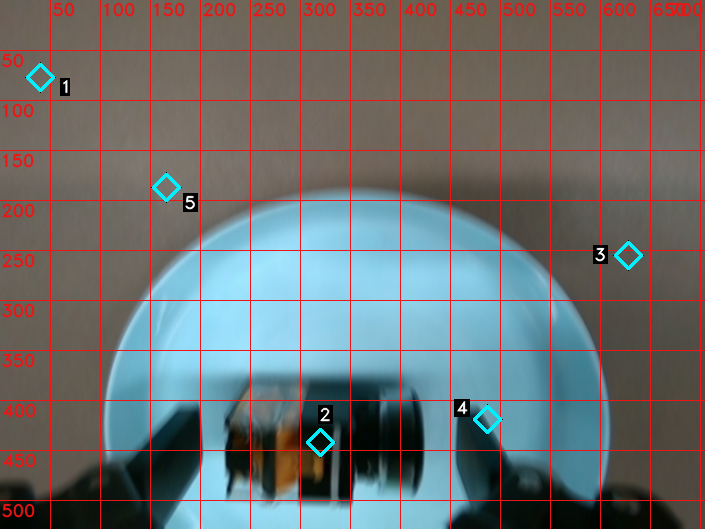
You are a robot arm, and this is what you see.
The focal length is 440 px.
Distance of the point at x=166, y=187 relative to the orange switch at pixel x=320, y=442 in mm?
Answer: 109 millimeters
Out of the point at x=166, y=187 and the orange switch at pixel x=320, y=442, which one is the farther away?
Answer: the point at x=166, y=187
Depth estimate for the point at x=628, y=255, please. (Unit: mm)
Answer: 166 millimeters
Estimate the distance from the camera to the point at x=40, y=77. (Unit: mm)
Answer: 159 millimeters
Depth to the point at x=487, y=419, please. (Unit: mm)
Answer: 169 millimeters
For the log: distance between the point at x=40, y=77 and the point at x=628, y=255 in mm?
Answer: 230 millimeters
